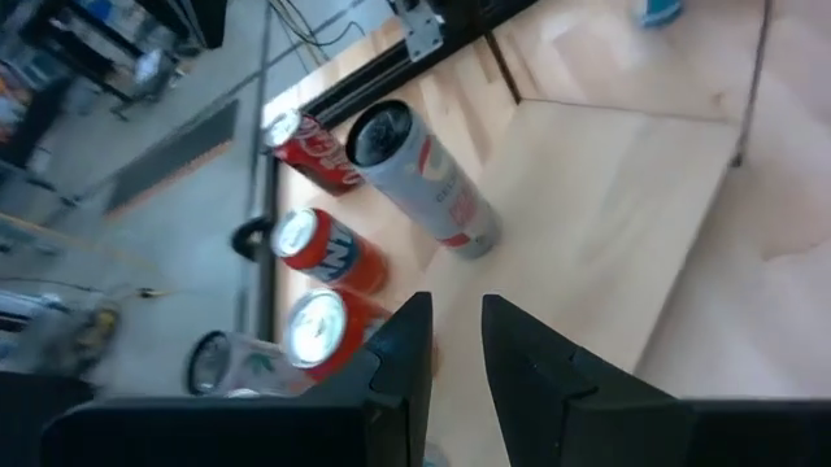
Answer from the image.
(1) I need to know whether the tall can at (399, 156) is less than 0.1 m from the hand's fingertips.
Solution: nope
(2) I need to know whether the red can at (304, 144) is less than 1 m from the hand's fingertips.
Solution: yep
